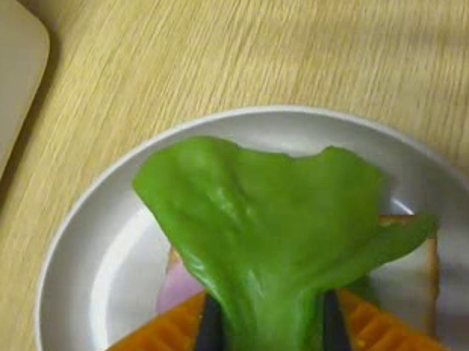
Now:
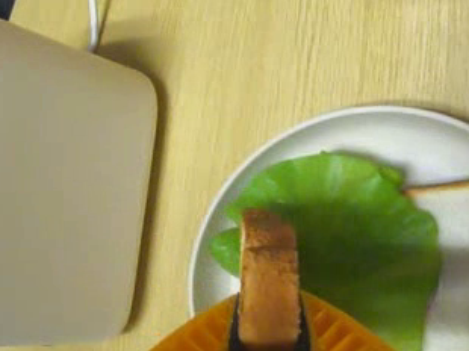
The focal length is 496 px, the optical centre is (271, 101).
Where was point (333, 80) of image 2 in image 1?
[263, 76]
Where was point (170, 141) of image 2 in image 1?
[47, 108]
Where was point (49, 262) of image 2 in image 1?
out of view
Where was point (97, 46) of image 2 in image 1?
out of view
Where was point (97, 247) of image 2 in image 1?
out of view
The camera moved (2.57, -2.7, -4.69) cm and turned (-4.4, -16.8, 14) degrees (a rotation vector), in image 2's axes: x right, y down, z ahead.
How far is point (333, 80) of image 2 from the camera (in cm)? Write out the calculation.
Same point in image 1: (263, 76)
Lens distortion: small
Without the rotation = (263, 76) rotated by (4.4, 16.8, -14) degrees = (400, 21)
Disparity in x = 400 - 333 = 67 px
Pixels from centre = 400 - 271 = 129 px
Depth = (focal length * move right - pixels from centre * move ahead) / disparity = (496 * 2.57 - 129 * (-4.69)) / 67 = (1274.72 - (-605.01)) / 67 = 1879.73 / 67 = 28.1 cm
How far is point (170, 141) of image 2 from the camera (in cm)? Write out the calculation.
Same point in image 1: (47, 108)
Lens distortion: too large to triangulate
Depth ~ 34.0 cm
